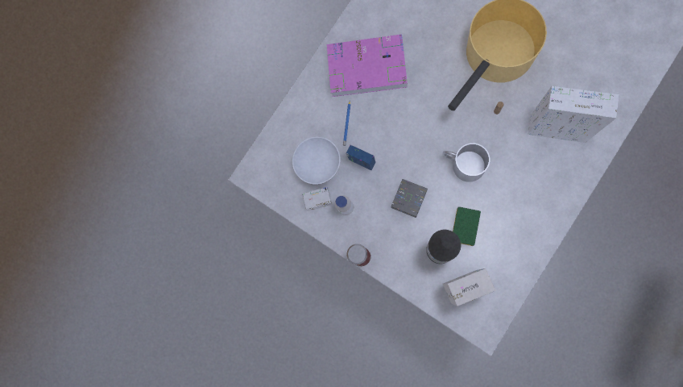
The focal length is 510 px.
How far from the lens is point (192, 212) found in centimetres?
237.1

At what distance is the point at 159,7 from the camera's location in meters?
2.580

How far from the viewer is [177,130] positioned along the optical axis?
2452 millimetres

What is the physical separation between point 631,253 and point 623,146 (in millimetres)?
452

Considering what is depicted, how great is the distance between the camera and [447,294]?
1.387 m

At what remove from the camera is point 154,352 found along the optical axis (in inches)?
89.82

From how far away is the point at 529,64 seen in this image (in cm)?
140.0

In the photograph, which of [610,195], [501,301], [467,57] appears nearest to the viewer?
[501,301]

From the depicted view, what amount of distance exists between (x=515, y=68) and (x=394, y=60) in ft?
1.103

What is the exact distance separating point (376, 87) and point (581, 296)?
1.291 m

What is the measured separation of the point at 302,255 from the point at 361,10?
111.3cm

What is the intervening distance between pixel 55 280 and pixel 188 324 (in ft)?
2.264

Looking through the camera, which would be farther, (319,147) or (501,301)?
(319,147)

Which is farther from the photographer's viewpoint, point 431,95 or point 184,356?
point 184,356

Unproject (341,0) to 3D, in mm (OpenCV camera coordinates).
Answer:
(2, -924, 2458)

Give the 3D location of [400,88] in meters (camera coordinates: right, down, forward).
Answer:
(0.174, -0.309, 1.507)

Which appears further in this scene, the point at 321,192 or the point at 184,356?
the point at 184,356

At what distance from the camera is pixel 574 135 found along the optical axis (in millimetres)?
1368

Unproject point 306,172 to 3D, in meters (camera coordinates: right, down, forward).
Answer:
(-0.102, -0.062, 1.492)

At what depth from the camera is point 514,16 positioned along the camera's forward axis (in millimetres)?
1466

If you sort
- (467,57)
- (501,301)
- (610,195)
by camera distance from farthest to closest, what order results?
(610,195) > (467,57) > (501,301)

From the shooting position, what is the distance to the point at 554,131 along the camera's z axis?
1373 mm

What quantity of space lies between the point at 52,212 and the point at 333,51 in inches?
68.28
